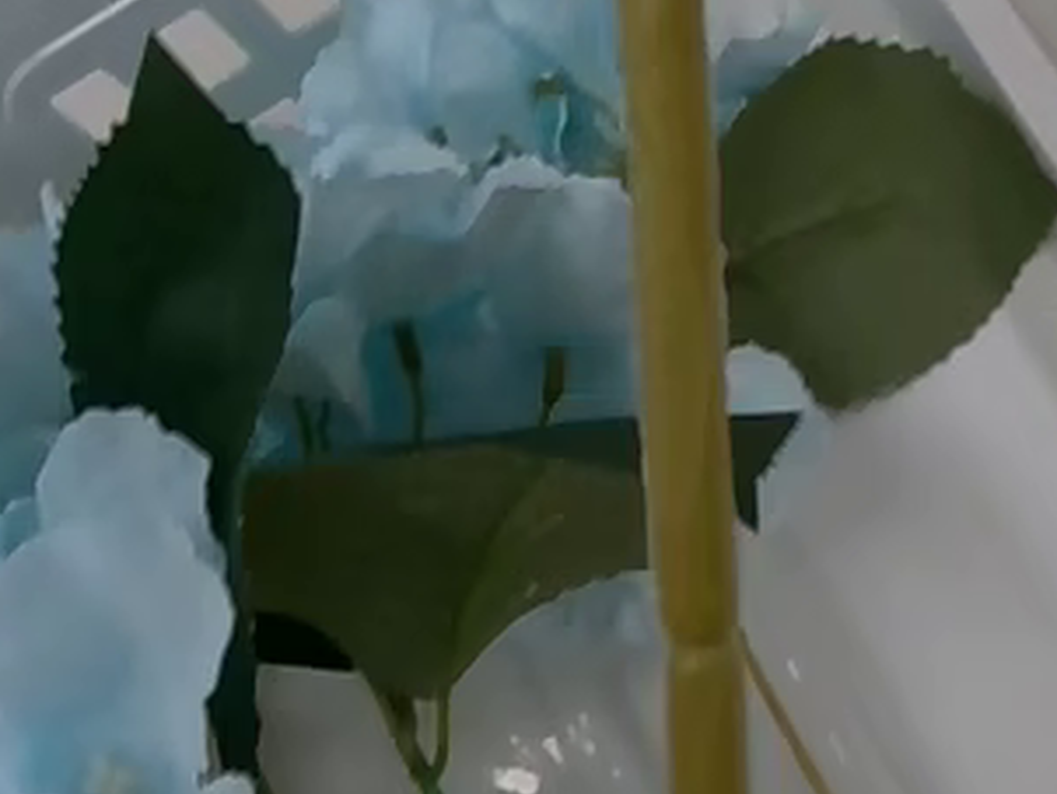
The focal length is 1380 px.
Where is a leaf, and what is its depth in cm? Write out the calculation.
Pixel: (855, 218)
Endpoints: (740, 119), (981, 317)
Size in the image = √((981 − 740)² + (317 − 119)²) = 312 px
True size ≈ 7.5 cm
Depth = focal length × true size ÷ size in the image = 1380 × 7.5 ÷ 312 = 33.2 cm
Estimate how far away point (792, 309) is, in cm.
33.1
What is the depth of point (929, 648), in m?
0.322
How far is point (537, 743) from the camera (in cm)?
33.2
